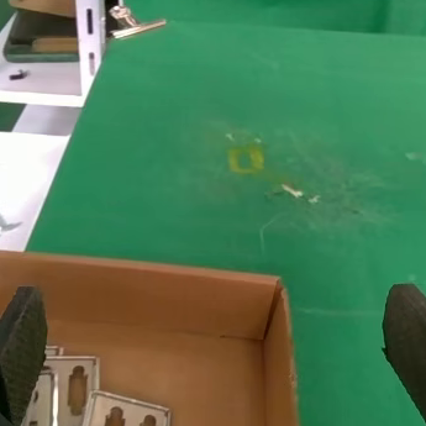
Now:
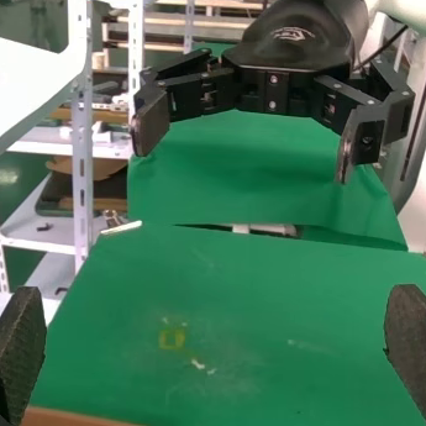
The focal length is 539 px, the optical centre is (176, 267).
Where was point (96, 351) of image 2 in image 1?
[143, 181]
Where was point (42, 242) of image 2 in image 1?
[19, 92]
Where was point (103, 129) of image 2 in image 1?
out of view
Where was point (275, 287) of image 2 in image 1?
[368, 90]
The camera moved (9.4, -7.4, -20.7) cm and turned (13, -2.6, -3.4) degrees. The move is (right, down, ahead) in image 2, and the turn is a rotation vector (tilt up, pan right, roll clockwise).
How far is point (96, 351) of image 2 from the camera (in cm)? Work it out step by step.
Match in image 1: (143, 181)
Lens distortion: small
With the camera's turn undone = (143, 181) rotated by (-13, 2.6, 3.4) degrees = (169, 303)
Disparity in x = 169 - 96 = 73 px
Pixels from centre = 169 - 176 = -7 px
Depth = (focal length * move right - pixels from centre * move ahead) / disparity = (539 * 9.4 - (-7) * (-20.7)) / 73 = (5066.6 - 144.9) / 73 = 4921.7 / 73 = 67.4 cm
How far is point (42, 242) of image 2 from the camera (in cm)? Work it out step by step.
Match in image 1: (19, 92)
Lens distortion: small
With the camera's turn undone = (19, 92) rotated by (-13, 2.6, 3.4) degrees = (58, 213)
Disparity in y = 213 - 242 = -29 px
Pixels from centre = 213 - 267 = -54 px
Depth = (focal length * move down - pixels from centre * move ahead) / disparity = (539 * (-7.4) - (-54) * (-20.7)) / (-29) = (-3988.6 - 1117.8) / (-29) = -5106.4 / (-29) = 176.1 cm
